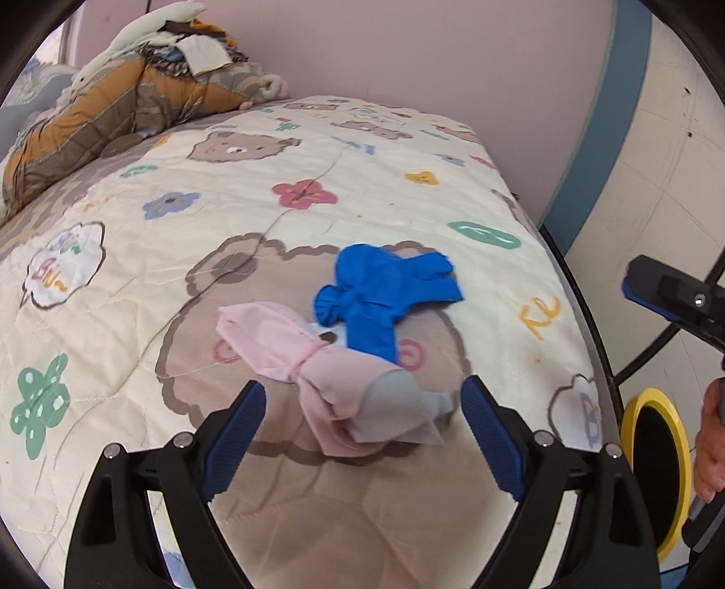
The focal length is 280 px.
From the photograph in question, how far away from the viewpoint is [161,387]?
135mm

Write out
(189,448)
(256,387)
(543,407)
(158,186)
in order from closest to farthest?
(189,448), (256,387), (543,407), (158,186)

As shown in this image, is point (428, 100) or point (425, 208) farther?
point (428, 100)

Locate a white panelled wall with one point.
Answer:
(671,159)

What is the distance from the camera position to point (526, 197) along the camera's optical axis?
4.530 feet

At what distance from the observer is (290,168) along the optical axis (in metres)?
0.378

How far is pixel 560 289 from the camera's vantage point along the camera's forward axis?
0.290 metres

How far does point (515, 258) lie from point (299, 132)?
20.35 inches

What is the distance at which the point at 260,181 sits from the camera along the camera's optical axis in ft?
1.102

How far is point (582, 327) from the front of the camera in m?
0.273

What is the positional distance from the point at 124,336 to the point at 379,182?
360 mm

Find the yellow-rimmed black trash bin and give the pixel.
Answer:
[657, 471]

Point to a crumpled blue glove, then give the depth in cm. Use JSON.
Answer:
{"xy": [385, 290], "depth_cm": 18.1}

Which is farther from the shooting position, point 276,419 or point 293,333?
point 293,333

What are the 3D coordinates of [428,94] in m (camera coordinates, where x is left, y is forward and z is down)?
(-0.341, 1.106, -1.112)

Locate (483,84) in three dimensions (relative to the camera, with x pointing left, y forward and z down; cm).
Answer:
(-62.2, 98.1, -115.3)

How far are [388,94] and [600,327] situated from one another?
150.4 cm

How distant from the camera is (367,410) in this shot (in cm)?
12.5

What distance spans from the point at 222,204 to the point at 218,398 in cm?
23.9

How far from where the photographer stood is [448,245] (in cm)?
27.3
